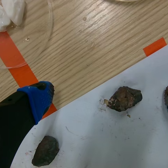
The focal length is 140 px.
### Find the real distance, not the image one, between the reddish-brown mineral at <124, 99> and the white paper sheet at <148, 140>. Give it in cm. Answer in a sentence.
A string stretched from the reddish-brown mineral at <124, 99> to the white paper sheet at <148, 140> would measure 5.2 cm.

### Work out how far the darker mineral at <45, 150> is from the camera's viewpoint. Give it in cm. Answer in a sentence.
Relative to the camera, the darker mineral at <45, 150> sits at a depth of 12.2 cm.

### wondering how long the reddish-brown mineral at <124, 99> is
Give it in cm. Answer in a sentence.
The estimate for the length of the reddish-brown mineral at <124, 99> is 2.7 cm.

### Verify: width of the reddish-brown mineral at <124, 99> > 3 cm? (yes/no)
No.

